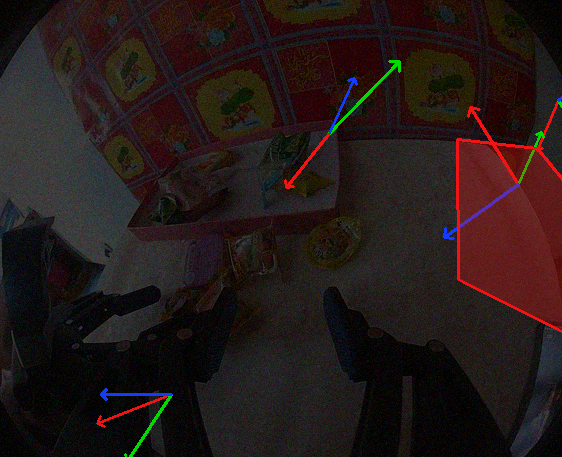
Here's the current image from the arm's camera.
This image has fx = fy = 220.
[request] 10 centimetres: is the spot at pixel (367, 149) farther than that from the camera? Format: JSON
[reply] {"estimate": true}
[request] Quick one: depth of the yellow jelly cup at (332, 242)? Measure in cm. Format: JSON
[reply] {"estimate_cm": 16.3}
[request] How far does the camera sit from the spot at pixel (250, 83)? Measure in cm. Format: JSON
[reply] {"estimate_cm": 23.8}
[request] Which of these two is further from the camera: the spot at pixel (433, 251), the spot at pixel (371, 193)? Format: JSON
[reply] {"estimate": "spot at pixel (371, 193)"}
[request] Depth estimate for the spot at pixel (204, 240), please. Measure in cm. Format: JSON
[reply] {"estimate_cm": 20.6}
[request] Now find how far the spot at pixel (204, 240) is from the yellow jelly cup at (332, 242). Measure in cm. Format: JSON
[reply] {"estimate_cm": 12.3}
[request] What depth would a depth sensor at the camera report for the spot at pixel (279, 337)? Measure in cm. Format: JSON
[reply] {"estimate_cm": 14.7}
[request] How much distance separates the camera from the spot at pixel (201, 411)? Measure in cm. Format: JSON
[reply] {"estimate_cm": 12.0}
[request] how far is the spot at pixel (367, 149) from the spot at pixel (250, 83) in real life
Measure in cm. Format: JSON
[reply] {"estimate_cm": 18.1}
